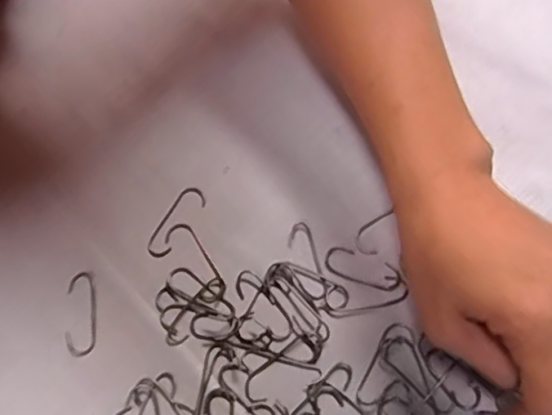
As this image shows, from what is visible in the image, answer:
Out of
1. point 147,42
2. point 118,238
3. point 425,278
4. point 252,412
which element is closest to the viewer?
point 425,278

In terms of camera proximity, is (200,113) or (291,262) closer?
(291,262)

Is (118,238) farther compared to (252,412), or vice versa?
(118,238)

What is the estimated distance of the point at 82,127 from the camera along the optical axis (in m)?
0.343

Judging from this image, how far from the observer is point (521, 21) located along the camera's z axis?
0.359 m

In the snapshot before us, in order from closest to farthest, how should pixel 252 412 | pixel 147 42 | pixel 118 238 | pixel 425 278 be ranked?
pixel 425 278, pixel 252 412, pixel 118 238, pixel 147 42

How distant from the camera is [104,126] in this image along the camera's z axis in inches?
13.46

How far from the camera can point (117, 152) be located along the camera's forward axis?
1.096 feet

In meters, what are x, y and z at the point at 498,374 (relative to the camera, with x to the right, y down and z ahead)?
(0.093, 0.070, 0.246)

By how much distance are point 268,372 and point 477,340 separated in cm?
10.2

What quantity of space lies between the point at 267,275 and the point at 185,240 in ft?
0.158

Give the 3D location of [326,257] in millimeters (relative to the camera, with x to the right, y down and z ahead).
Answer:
(26, 26, 309)

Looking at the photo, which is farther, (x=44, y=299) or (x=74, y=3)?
(x=74, y=3)

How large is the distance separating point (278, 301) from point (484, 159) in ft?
0.400

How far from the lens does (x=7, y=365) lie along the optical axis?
0.967ft

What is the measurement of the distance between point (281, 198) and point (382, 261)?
0.208 feet

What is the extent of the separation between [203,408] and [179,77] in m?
0.186

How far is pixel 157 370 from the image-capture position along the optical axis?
29.1 cm

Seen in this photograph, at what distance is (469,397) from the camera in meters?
0.282

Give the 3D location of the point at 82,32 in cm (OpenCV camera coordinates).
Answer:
(-12.0, -10.9, 36.4)

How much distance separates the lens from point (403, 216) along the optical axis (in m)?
0.262

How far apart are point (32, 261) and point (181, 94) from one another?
0.124 meters

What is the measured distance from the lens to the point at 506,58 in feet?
1.146
